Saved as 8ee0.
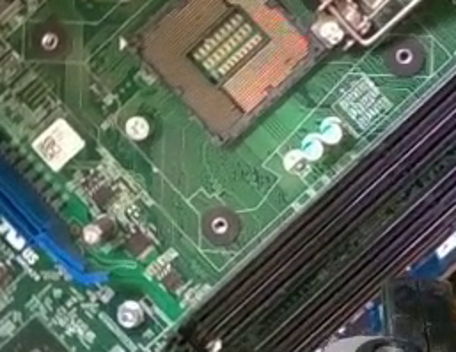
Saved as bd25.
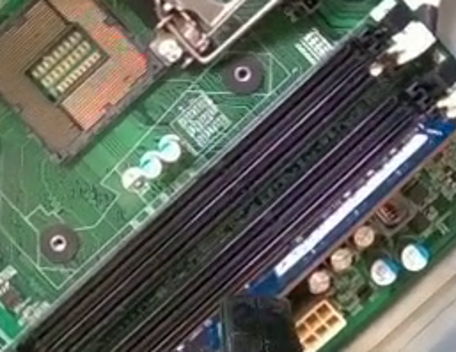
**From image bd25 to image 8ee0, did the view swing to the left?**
Yes.

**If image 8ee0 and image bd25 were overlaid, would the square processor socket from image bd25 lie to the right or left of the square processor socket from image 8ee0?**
Left.

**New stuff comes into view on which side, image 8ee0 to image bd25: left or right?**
Right.

